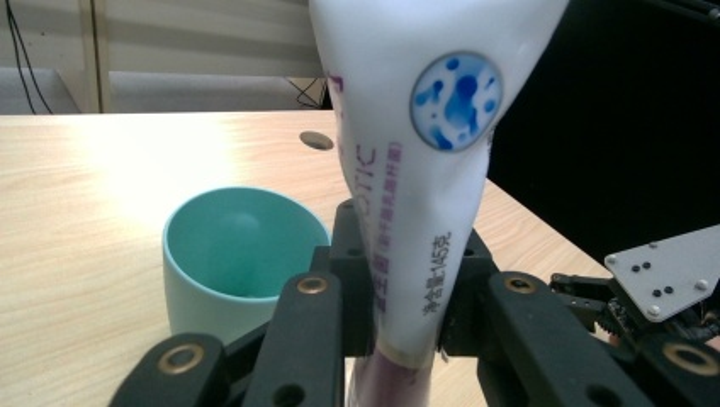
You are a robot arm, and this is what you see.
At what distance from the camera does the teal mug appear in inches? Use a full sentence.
The distance from the camera to the teal mug comes out to 10.0 inches.
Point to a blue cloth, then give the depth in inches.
I can't tell, because I don't see any blue cloth.
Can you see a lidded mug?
Nope
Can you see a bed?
Nope
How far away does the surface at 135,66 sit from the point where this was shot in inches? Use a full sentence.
The depth of the surface at 135,66 is 51.2 inches.
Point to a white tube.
420,170
